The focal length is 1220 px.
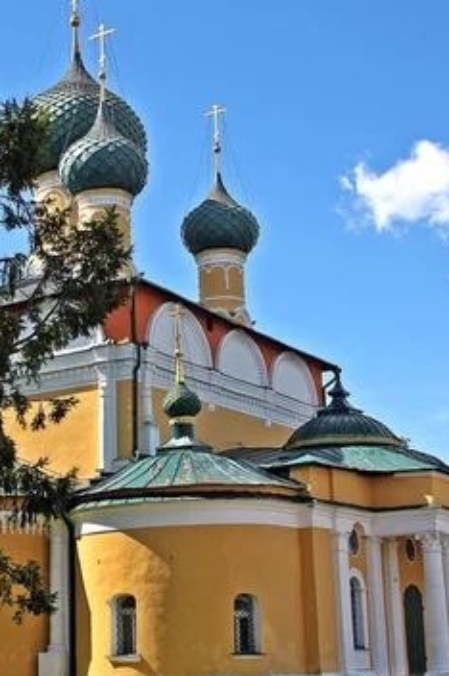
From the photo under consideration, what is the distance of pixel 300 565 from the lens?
22822 mm

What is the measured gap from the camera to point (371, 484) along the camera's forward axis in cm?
2538

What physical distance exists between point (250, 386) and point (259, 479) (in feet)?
25.9

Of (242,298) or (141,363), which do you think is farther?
(242,298)

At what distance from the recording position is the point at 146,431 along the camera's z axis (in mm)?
24881

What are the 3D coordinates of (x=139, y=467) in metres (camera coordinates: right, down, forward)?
(-1.59, 2.40, 22.91)

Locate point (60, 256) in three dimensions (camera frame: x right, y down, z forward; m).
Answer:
(-1.99, -0.99, 14.79)

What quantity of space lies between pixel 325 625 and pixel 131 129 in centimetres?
1380

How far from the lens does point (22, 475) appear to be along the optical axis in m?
14.3

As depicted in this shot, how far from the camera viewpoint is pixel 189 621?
21160mm

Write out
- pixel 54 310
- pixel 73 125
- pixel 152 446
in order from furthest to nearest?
1. pixel 73 125
2. pixel 152 446
3. pixel 54 310

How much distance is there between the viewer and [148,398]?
25.3m

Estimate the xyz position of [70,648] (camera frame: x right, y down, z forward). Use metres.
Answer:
(-2.79, 5.58, 22.35)

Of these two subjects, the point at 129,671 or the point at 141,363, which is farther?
the point at 141,363

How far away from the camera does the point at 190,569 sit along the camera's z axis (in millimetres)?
21345

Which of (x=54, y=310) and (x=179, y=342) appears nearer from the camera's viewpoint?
(x=54, y=310)

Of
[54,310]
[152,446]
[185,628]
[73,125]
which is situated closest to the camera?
[54,310]

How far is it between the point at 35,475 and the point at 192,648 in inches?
307

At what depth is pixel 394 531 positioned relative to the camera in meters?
25.0

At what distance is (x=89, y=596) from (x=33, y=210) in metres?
9.43

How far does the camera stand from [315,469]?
2350 centimetres

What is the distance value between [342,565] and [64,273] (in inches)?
432

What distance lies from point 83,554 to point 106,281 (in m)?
9.06
